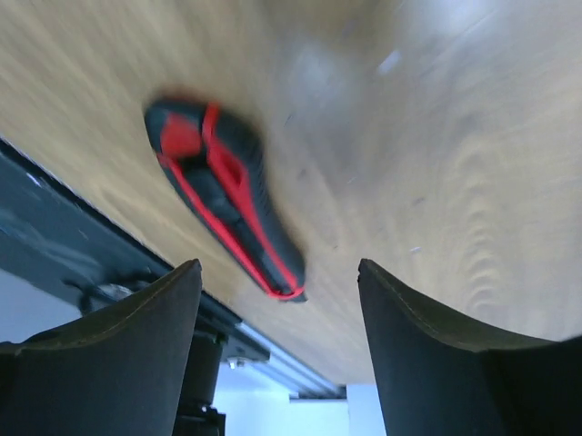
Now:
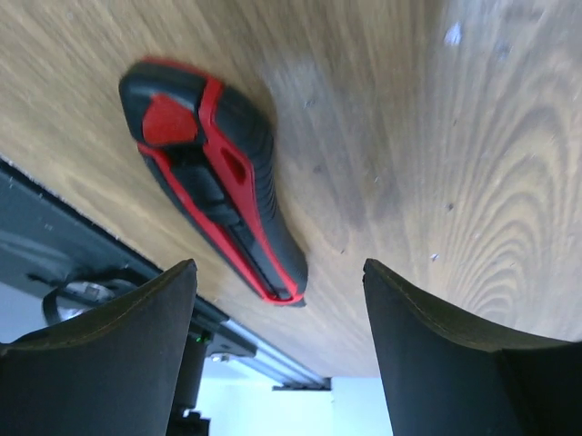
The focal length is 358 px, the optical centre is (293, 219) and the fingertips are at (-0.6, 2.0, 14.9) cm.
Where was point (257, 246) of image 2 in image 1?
[258, 242]
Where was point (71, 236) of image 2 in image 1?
[102, 242]
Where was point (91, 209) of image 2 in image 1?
[119, 216]
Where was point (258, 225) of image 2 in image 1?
[257, 222]
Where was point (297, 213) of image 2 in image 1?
[291, 213]
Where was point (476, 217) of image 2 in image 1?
[443, 210]
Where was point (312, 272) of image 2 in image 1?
[311, 269]
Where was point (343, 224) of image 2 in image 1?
[331, 221]
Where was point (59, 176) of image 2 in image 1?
[95, 189]
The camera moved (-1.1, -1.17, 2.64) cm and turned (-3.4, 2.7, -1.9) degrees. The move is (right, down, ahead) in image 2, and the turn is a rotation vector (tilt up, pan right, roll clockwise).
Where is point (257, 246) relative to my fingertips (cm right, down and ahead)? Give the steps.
Match in image 1: (258, 242)
Lens distortion: small
Without the rotation = (258, 242) rotated by (3.4, -2.7, 1.9) degrees = (241, 219)
Parallax in y = 219 - 246 = -27 px
Pixels from centre = 219 - 219 = 0 px
Depth = (focal length * move down - pixels from centre * move ahead) / parallax = (358 * (-1.17) - 0 * 2.64) / (-27) = (-418.86 - 0) / (-27) = -418.86 / (-27) = 15.5 cm
Right of the camera = (x - centre x) * depth / focal length = (257 - 293) * 15.5 / 358 = -1.6 cm
Down from the camera = (y - centre y) * depth / focal length = (246 - 219) * 15.5 / 358 = 1.2 cm
Offset = (right, down, depth) - fingertips = (-1.6, 1.2, 15.5) - (-0.6, 2.0, 14.9) = (-1.0, -0.8, 0.6) cm
Between the fingers? maybe
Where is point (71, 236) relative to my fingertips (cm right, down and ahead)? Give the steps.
Match in image 1: (102, 242)
Lens distortion: small
Without the rotation = (102, 242) rotated by (3.4, -2.7, 1.9) degrees = (80, 214)
Parallax in y = 214 - 236 = -22 px
Pixels from centre = 214 - 219 = -5 px
Depth = (focal length * move down - pixels from centre * move ahead) / parallax = (358 * (-1.17) - (-5) * 2.64) / (-22) = (-418.86 - (-13.2)) / (-22) = -405.66 / (-22) = 18.4 cm
Right of the camera = (x - centre x) * depth / focal length = (71 - 293) * 18.4 / 358 = -11.4 cm
Down from the camera = (y - centre y) * depth / focal length = (236 - 219) * 18.4 / 358 = 0.9 cm
Offset = (right, down, depth) - fingertips = (-11.4, 0.9, 18.4) - (-0.6, 2.0, 14.9) = (-10.8, -1.1, 3.5) cm
Between the fingers? no
